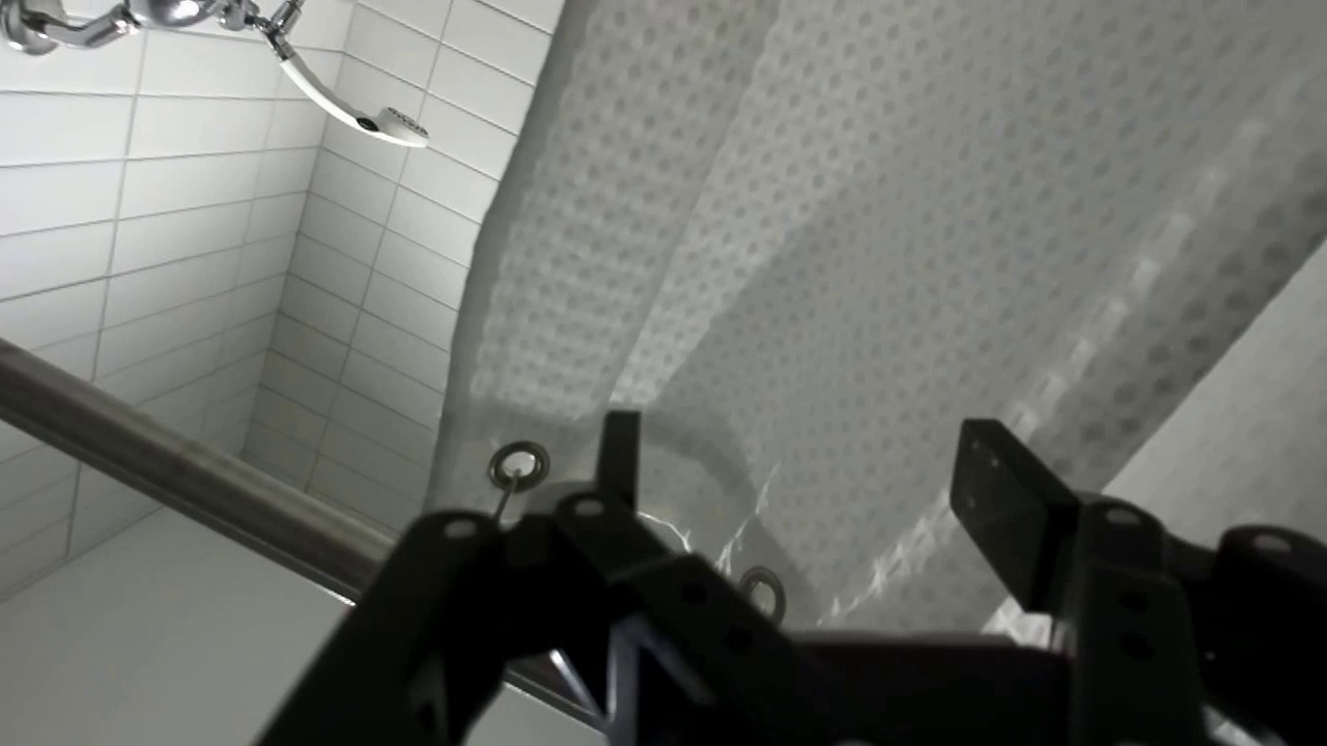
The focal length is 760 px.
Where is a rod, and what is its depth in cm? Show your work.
Position in the image: (198, 474)
Edges: (164, 503), (196, 441)
Size in the image = sqrt((196 - 164)**2 + (503 - 441)**2) = 70 px
Real size ~ 2.4 cm
Depth = focal length * real size / size in the image = 760 * 2.4 / 70 = 26.1 cm
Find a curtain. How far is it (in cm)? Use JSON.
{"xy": [881, 260], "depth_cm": 22.7}
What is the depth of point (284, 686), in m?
1.101
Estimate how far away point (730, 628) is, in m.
0.087
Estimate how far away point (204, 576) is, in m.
1.179
